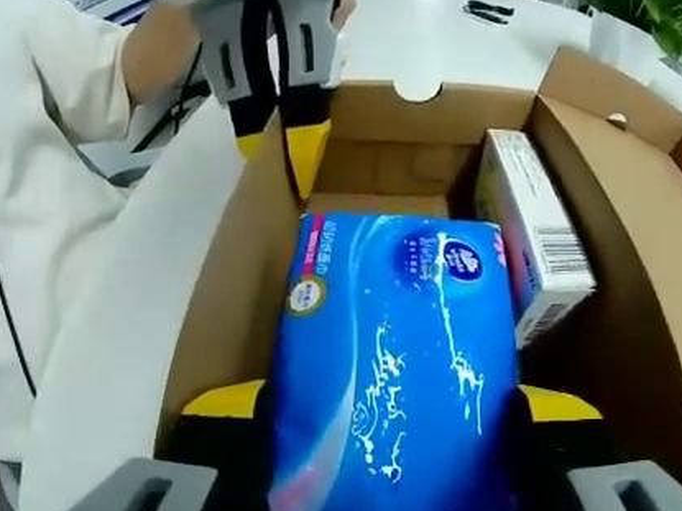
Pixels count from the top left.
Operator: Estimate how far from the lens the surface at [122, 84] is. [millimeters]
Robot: 287 millimeters
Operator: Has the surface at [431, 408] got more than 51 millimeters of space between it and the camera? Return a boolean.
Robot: True
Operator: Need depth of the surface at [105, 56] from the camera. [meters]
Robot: 0.258 meters
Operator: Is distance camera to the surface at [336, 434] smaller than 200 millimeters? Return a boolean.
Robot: True
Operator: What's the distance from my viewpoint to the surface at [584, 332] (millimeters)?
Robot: 126 millimeters
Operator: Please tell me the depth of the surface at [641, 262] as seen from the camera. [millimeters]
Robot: 93 millimeters
